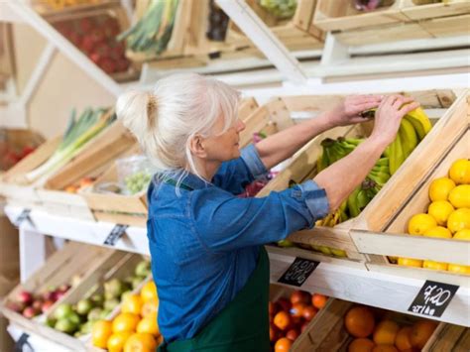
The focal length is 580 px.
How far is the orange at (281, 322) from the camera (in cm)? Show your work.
Edges: (281, 310), (281, 330)
True span: about 7.6 cm
Span in pixels = 330 - 310 = 20 px
Distance from the camera = focal length * true span / span in pixels = 580 * 7.6 / 20 = 220.4 cm
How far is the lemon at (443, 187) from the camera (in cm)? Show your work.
Edges: (429, 186), (455, 186)
True span: about 7.5 cm
Span in pixels = 455 - 429 = 26 px
Distance from the camera = focal length * true span / span in pixels = 580 * 7.5 / 26 = 167.3 cm
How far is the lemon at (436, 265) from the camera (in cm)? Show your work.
Edges: (422, 263), (447, 267)
True span: about 6.3 cm
Span in pixels = sqrt((447 - 422)^2 + (267 - 263)^2) = 25 px
Distance from the camera = focal length * true span / span in pixels = 580 * 6.3 / 25 = 146.2 cm
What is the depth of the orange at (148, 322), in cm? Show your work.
Edges: (135, 329), (158, 329)
True span: about 9.0 cm
Span in pixels = 158 - 135 = 23 px
Distance from the camera = focal length * true span / span in pixels = 580 * 9.0 / 23 = 227.0 cm
